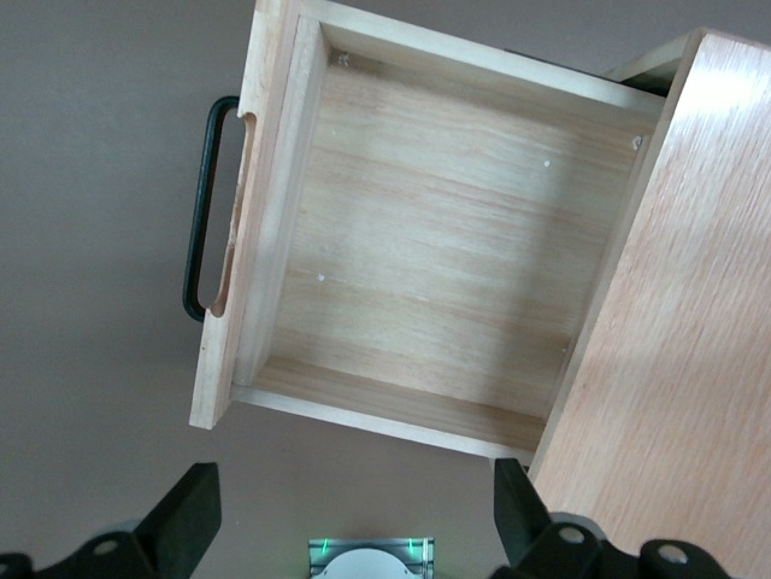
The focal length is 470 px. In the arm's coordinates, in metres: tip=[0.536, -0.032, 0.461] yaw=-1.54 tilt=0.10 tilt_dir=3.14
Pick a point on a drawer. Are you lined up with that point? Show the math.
Drawer: at (435, 240)
Going straight down, the gripper lands at: (374, 280)
Offset right in the image: about 0.053 m
Offset up in the image: about 0.033 m
Image right, in the arm's axes = (cos(yaw), sin(yaw)) = (cos(-1.54), sin(-1.54)) = (0.031, -1.000)
Image up, in the arm's axes = (-sin(yaw), cos(yaw)) = (1.000, 0.031)
Move = offset right * image right + offset up * image up = 0.053 * (0.031, -1.000) + 0.033 * (1.000, 0.031) = (0.035, -0.052) m
New position = tip + move = (0.536, -0.032) + (0.035, -0.052) = (0.571, -0.084) m
Length of the move = sqrt(0.035^2 + (-0.052)^2) = 0.063 m
Lined up (within 0.02 m)? 0.063 >= 0.02, so no
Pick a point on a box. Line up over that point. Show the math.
Box: at (692, 315)
Going straight down, the gripper lands at: (374, 280)
Offset right in the image: about 0.203 m
Offset up in the image: about 0.002 m
Image right, in the arm's axes = (cos(yaw), sin(yaw)) = (cos(-1.54), sin(-1.54)) = (0.031, -1.000)
Image up, in the arm's axes = (-sin(yaw), cos(yaw)) = (1.000, 0.031)
Move = offset right * image right + offset up * image up = 0.203 * (0.031, -1.000) + 0.002 * (1.000, 0.031) = (0.008, -0.203) m
New position = tip + move = (0.536, -0.032) + (0.008, -0.203) = (0.544, -0.235) m
Length of the move = sqrt(0.008^2 + (-0.203)^2) = 0.203 m
Already lined up (within 0.02 m)? 0.203 >= 0.02, so no
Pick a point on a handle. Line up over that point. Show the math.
Handle: at (202, 205)
Going straight down, the gripper lands at: (374, 280)
Offset right in the image: about -0.122 m
Offset up in the image: about 0.070 m
Image right, in the arm's axes = (cos(yaw), sin(yaw)) = (cos(-1.54), sin(-1.54)) = (0.031, -1.000)
Image up, in the arm's axes = (-sin(yaw), cos(yaw)) = (1.000, 0.031)
Move = offset right * image right + offset up * image up = -0.122 * (0.031, -1.000) + 0.070 * (1.000, 0.031) = (0.066, 0.124) m
New position = tip + move = (0.536, -0.032) + (0.066, 0.124) = (0.602, 0.092) m
Length of the move = sqrt(0.066^2 + 0.124^2) = 0.140 m
Already lined up (within 0.02 m)? 0.140 >= 0.02, so no
